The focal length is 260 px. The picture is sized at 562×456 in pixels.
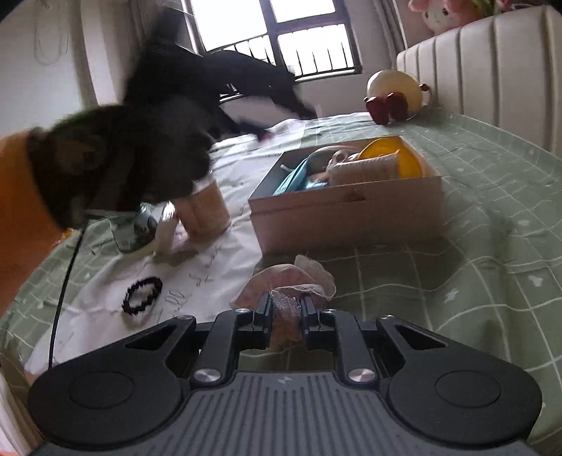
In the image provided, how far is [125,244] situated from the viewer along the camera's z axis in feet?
1.19

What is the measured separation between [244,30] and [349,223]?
244.4 cm

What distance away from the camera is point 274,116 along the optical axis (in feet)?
6.93

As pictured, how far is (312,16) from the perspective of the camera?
1.64 m

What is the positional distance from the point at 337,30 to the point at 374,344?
2.45m

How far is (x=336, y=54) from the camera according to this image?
5.925ft

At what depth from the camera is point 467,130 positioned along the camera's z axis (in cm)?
53.9

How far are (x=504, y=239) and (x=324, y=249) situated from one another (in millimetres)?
183

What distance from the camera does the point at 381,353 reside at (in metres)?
0.07

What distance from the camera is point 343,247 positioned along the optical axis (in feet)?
0.83

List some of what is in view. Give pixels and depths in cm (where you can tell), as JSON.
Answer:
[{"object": "cardboard box", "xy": [348, 214], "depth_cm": 24.4}, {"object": "padded headboard", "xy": [492, 70]}, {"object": "white sheet", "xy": [105, 298], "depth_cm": 27.6}, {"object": "pink lace-edged cloth", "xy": [292, 281]}, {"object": "beige roll", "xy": [207, 210], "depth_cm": 35.3}, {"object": "black hair tie", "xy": [142, 295]}]

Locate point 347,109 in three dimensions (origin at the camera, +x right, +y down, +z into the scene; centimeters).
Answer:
(52.4, -108.1, 198.0)

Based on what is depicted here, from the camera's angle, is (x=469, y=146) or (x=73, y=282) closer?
(x=73, y=282)

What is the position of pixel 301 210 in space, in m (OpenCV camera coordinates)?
(0.016, -0.026, 0.253)

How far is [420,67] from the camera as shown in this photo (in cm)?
78.0

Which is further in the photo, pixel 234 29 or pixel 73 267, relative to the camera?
pixel 234 29

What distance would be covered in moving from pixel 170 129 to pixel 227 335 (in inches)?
5.94

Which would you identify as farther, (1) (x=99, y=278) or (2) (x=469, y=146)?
(2) (x=469, y=146)
